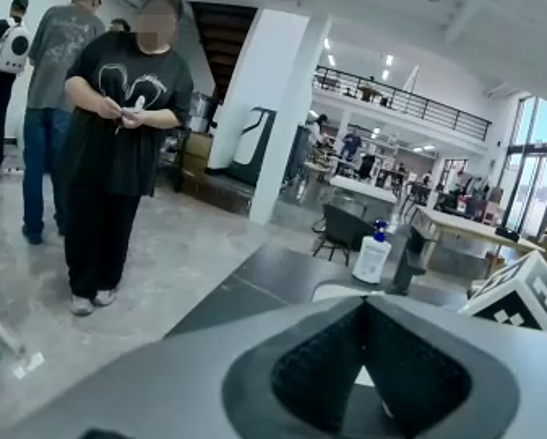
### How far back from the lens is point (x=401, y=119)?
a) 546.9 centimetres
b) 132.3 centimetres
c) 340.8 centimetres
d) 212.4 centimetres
c) 340.8 centimetres

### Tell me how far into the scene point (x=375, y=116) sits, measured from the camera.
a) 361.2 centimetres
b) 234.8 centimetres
a) 361.2 centimetres

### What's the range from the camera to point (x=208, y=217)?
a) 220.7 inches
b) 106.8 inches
b) 106.8 inches

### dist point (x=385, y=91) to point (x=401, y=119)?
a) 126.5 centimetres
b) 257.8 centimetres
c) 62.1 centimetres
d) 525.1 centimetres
c) 62.1 centimetres

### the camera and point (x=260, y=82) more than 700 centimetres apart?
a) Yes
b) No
b) No

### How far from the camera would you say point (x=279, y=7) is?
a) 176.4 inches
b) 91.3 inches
b) 91.3 inches

